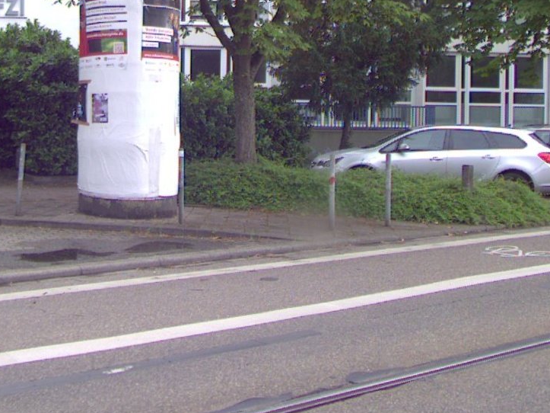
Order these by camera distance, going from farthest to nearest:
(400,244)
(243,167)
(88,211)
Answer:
(243,167) → (88,211) → (400,244)

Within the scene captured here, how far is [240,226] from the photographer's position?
10203 millimetres

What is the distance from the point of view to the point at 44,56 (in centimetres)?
1530

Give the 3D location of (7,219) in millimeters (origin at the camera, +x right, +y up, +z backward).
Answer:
(-3688, -209, -10024)

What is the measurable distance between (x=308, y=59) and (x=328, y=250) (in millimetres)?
11142

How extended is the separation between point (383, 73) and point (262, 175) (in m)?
8.54

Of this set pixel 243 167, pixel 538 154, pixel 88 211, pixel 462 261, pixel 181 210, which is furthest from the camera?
pixel 538 154

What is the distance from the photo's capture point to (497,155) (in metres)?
15.2

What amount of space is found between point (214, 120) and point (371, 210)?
22.4ft

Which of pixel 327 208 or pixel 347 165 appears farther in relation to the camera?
pixel 347 165

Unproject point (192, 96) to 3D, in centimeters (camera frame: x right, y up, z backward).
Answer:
(-192, 245, -1747)

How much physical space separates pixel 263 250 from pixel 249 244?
203 mm

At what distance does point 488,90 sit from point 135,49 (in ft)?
91.6

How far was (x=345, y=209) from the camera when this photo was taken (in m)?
12.5

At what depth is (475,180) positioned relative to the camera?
44.3ft

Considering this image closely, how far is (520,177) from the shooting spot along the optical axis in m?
15.2

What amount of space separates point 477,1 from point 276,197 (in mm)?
11276

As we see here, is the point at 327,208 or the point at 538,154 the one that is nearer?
the point at 327,208

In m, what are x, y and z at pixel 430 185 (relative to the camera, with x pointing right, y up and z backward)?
(2.45, 0.36, -13.07)

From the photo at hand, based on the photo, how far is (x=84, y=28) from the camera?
34.2 feet

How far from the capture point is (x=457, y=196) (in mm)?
12833

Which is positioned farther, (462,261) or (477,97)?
(477,97)

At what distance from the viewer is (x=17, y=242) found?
849 cm
